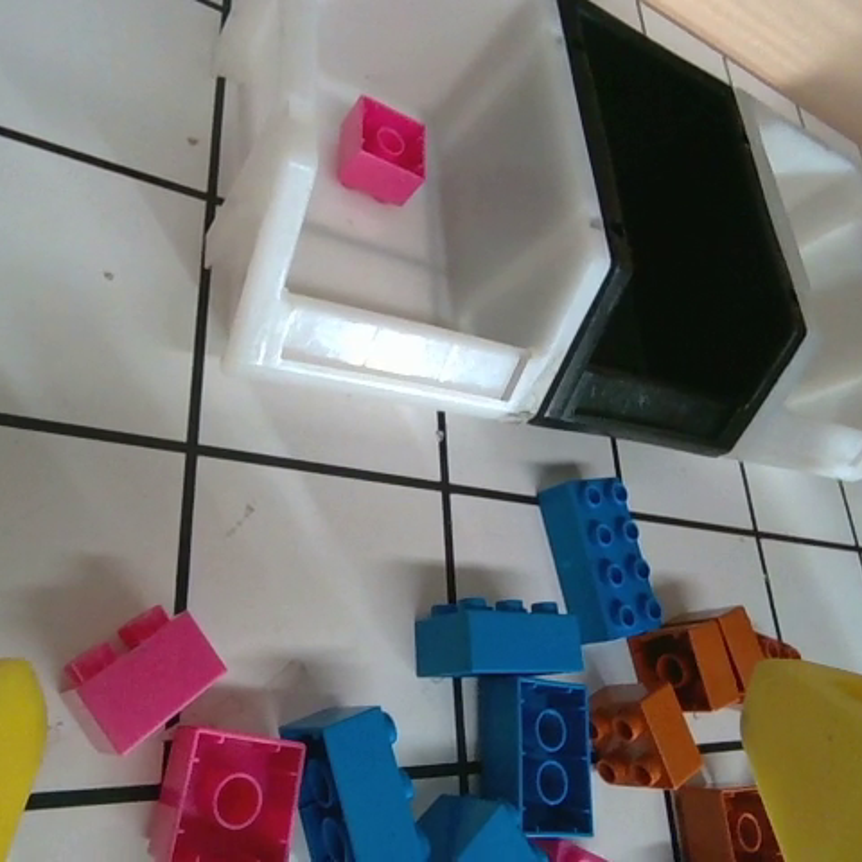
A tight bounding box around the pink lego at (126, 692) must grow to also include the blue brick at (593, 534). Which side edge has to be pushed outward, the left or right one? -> right
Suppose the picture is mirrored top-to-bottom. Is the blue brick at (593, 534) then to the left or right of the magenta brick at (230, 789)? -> right
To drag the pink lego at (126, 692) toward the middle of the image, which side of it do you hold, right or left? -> right
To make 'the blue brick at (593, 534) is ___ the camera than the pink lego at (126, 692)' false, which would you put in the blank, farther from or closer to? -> closer to
